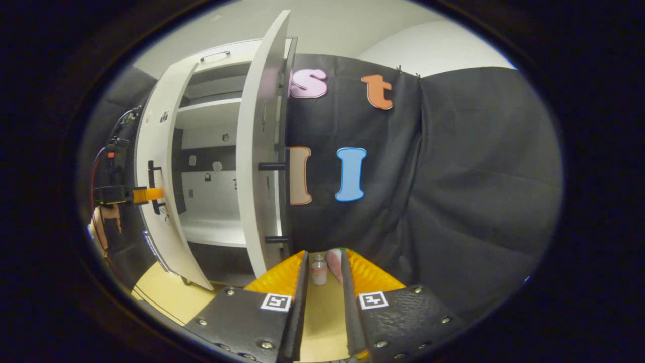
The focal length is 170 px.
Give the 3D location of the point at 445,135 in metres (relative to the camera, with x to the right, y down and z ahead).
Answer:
(0.465, -0.214, 0.455)

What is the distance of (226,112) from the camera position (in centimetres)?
38.7

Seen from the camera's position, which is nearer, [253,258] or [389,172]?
[253,258]

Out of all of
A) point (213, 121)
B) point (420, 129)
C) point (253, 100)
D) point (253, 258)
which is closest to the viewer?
point (253, 100)

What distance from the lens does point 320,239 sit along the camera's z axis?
0.65 metres

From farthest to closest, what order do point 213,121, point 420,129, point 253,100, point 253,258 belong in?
point 420,129 → point 213,121 → point 253,258 → point 253,100

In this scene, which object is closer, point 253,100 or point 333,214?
point 253,100

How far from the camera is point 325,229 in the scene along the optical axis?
25.05 inches

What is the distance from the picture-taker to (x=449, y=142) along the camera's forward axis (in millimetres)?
443

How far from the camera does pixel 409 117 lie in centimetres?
53.7

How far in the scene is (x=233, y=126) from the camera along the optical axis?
1.749 ft

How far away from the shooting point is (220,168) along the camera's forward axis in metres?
0.55

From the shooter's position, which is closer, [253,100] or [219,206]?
[253,100]

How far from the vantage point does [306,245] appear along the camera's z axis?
64.7 centimetres

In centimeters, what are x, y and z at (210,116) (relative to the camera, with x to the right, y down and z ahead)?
(-37.7, -26.1, 39.6)

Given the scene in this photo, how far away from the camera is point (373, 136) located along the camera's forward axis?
1.822ft

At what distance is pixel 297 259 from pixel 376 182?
53.3 centimetres

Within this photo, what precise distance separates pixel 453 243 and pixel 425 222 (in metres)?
0.17

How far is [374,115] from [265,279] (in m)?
0.63

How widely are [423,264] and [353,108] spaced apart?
80.0cm

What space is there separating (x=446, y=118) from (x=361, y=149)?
0.39 meters

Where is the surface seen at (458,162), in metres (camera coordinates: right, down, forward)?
(0.479, -0.092, 0.416)

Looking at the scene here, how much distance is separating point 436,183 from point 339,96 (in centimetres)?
52.3
